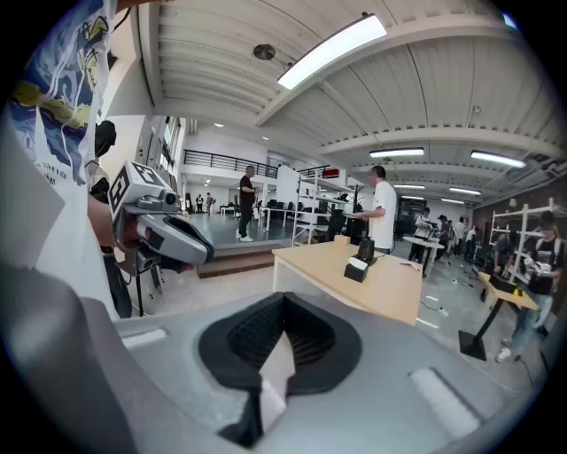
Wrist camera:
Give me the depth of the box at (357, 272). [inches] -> 26.0 in
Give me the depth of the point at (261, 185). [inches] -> 300.5 in
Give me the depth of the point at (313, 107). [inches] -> 73.3 in
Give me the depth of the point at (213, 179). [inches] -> 268.5 in
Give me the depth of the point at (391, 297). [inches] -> 20.0 in
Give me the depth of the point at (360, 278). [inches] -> 25.6 in
